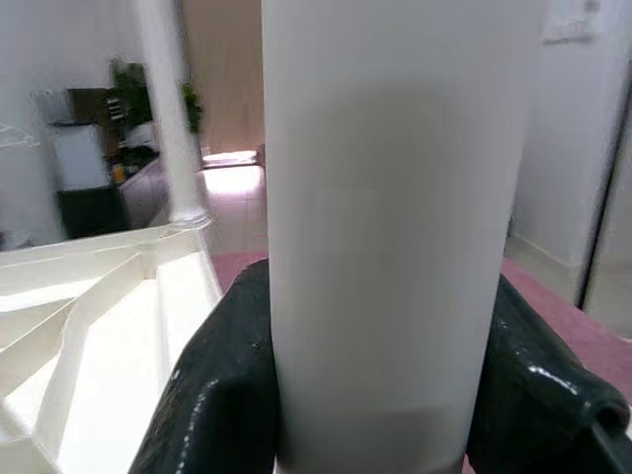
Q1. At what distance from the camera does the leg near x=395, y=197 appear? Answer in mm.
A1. The camera is 51 millimeters from the leg near x=395, y=197.

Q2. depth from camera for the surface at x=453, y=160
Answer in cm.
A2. 5.1 centimeters from the camera.

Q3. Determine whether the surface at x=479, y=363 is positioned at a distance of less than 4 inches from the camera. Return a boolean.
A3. True

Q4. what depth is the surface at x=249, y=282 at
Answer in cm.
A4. Close to 7.1 centimeters.

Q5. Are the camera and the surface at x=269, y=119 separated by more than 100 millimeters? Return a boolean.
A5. False

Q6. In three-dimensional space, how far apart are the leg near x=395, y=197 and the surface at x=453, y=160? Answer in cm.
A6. About 0.9 centimeters, straight-line.

